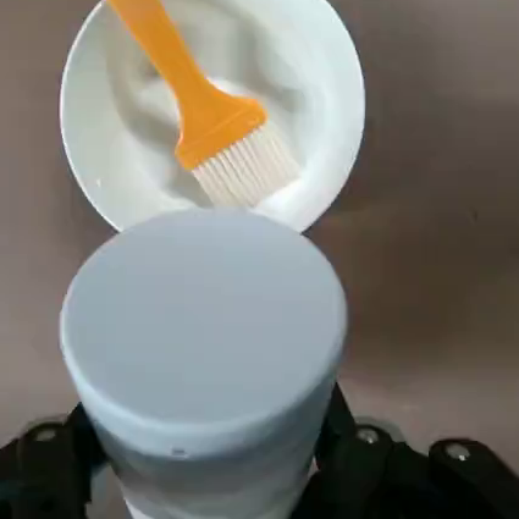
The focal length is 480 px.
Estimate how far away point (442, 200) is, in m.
0.223
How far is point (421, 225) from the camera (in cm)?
22.4
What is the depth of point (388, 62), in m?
0.219
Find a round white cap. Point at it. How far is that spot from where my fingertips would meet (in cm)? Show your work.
Where the fingertips would meet: pixel (220, 386), depth ≈ 15.6 cm
Round white cap: pixel (203, 318), depth ≈ 9.2 cm
Forward = object depth − fingertip depth = 9.2 − 15.6 = -6.4 cm
Right of the fingertips ≈ 0.0 cm
Down from the fingertips ≈ -3.4 cm
Distance = √(forward² + right² + down²) = √((-6.4)² + 0.0² + (-3.4)²) = 7.2 cm
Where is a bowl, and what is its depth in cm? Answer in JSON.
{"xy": [263, 33], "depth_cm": 19.4}
